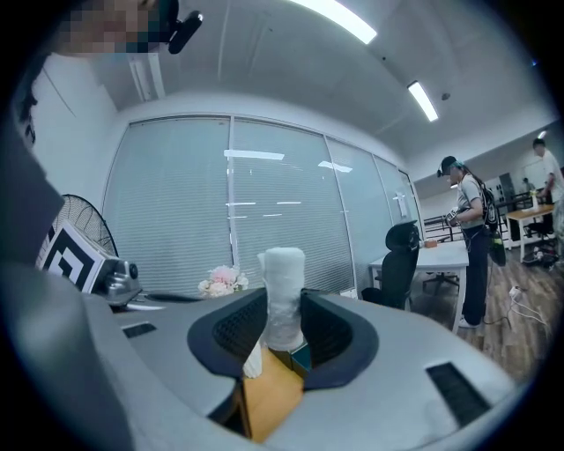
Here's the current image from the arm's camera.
Of the surface at (301, 191) and the white roll seen at (284, 299), the camera is closer to the white roll seen at (284, 299).
From the viewpoint, the surface at (361, 219) is farther than the surface at (278, 138) by approximately 0.24 metres.
The camera sees the surface at (394, 147) at a depth of 2.85 metres.
Looking through the camera, the surface at (331, 171) is about 1.50 metres away.
The direct distance between the surface at (394, 147) and the white roll seen at (284, 299) works out to 4.79 metres.
As for the surface at (279, 178) and the surface at (214, 166), the farther away is the surface at (279, 178).
